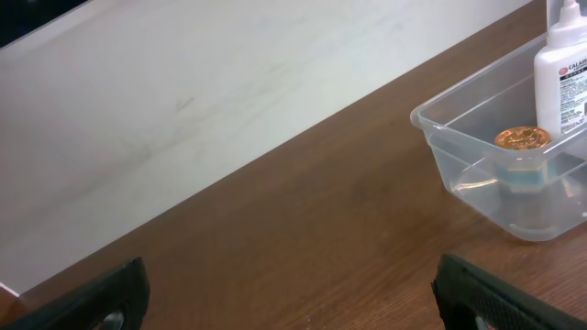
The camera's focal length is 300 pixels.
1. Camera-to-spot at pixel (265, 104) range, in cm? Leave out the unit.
60.1
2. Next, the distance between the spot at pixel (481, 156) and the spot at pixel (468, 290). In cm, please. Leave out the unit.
17.4
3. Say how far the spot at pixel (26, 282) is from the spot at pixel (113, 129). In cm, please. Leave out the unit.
39.7
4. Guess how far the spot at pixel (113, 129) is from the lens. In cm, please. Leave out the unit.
55.4
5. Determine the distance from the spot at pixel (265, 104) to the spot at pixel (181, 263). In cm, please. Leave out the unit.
33.1
